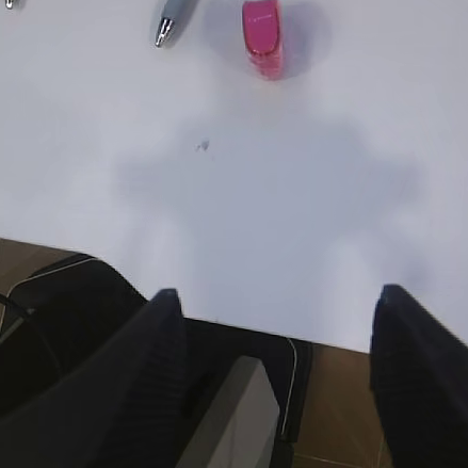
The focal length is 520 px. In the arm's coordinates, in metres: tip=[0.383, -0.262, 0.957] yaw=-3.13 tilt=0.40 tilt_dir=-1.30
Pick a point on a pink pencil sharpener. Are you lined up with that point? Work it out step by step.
Pink pencil sharpener: pixel (263, 36)
Going straight down, the gripper lands at: (301, 225)
Offset right in the picture: about -0.017 m
Offset up in the picture: about 0.097 m
Picture right, in the arm's axes = (cos(yaw), sin(yaw)) = (cos(-3.13), sin(-3.13)) = (-1.000, -0.012)
Picture up, in the arm's axes = (-sin(yaw), cos(yaw)) = (0.012, -1.000)
Move = offset right * picture right + offset up * picture up = -0.017 * (-1.000, -0.012) + 0.097 * (0.012, -1.000) = (0.018, -0.097) m
Goal = tip + move = (0.383, -0.262) + (0.018, -0.097) = (0.401, -0.359) m
Distance to move = sqrt(0.018^2 + (-0.097)^2) = 0.099 m
Lined up (within 0.02 m)? 0.099 >= 0.02, so no
